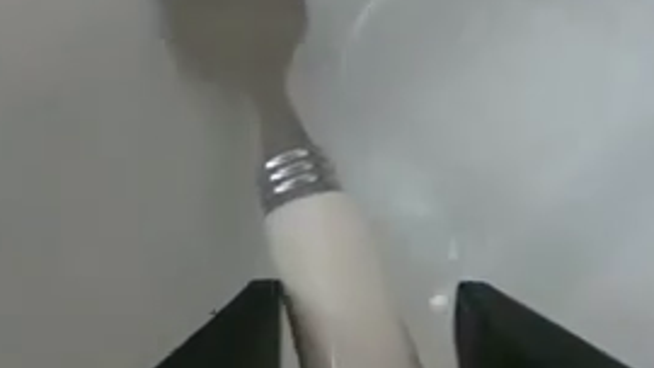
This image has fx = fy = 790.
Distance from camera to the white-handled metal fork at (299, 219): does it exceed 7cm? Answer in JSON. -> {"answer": true}
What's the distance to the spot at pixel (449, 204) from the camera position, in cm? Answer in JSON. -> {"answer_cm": 13.9}
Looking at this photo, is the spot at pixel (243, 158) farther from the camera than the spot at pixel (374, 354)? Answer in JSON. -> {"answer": true}
